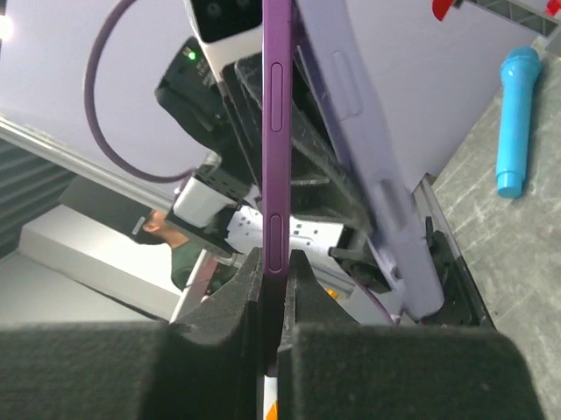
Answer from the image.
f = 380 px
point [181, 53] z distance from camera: 11 inches
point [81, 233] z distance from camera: 133 inches
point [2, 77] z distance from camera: 31 inches
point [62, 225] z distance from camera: 133 inches
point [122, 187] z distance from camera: 32 inches
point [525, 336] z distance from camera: 13 inches
